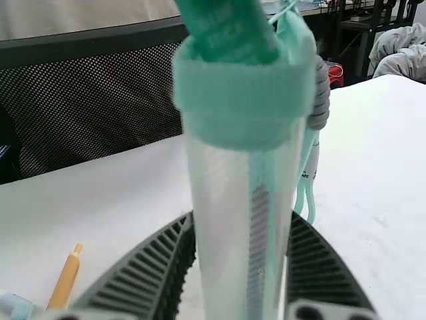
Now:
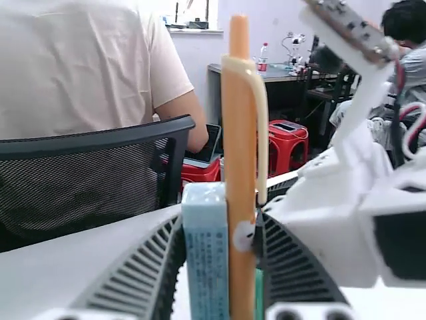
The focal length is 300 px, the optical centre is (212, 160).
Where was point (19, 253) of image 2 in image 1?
[38, 184]
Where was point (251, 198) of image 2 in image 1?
moved
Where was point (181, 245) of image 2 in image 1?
on the gripper
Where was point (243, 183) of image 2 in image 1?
moved
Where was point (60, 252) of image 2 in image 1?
[81, 179]
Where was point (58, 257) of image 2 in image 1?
[78, 184]
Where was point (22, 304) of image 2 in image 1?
[41, 230]
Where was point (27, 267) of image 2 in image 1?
[46, 195]
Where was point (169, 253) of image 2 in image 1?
on the gripper
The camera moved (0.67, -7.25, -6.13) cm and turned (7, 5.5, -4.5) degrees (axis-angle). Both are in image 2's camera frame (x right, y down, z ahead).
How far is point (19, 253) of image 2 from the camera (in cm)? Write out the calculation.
Match in image 1: (38, 184)
Lens distortion: small
Without the rotation = (38, 184) rotated by (-7, -5.5, 4.5) degrees = (-9, 208)
Shift in y = 208 − 253 = -45 px
Pixels from centre = 208 − 160 = 48 px
Depth = (focal length × move down − pixels from centre × move ahead) ÷ shift = (300 × (-7.25) − 48 × (-6.13)) ÷ (-45) = (-2175 − (-294.24)) ÷ (-45) = -1880.76 ÷ (-45) = 41.8 cm
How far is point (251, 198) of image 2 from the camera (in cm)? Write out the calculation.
Match in image 1: it moved, so can't triangulate
Depth by eye ≈ 10.9 cm
